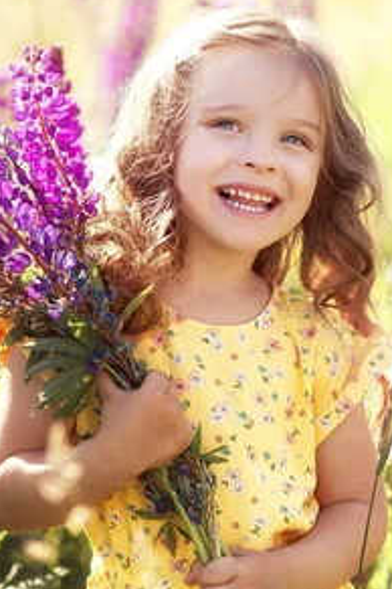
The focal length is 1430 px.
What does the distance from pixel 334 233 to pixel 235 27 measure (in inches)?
15.4

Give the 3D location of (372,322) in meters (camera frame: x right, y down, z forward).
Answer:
(0.29, 0.05, 2.38)

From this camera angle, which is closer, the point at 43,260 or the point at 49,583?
the point at 43,260

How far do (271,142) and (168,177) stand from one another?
18 centimetres

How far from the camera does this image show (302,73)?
7.17 ft

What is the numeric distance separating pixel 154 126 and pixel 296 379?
45 cm

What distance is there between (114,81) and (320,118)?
2295mm

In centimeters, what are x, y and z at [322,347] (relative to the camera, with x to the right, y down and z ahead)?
(20, 8, 226)

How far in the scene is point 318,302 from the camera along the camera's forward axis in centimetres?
232

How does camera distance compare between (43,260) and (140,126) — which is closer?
(43,260)

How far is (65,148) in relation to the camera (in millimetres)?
1954

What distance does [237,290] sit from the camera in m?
2.24

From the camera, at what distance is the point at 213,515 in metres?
1.96

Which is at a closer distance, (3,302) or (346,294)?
(3,302)

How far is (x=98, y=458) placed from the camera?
1.92 meters

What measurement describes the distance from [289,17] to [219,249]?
395 millimetres

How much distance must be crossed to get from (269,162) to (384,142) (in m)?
3.29

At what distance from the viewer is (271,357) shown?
2.19m

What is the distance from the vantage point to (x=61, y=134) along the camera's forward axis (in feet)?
6.40

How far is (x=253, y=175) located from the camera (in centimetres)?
210

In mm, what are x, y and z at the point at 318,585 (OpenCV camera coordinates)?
(179, 426, 2081)
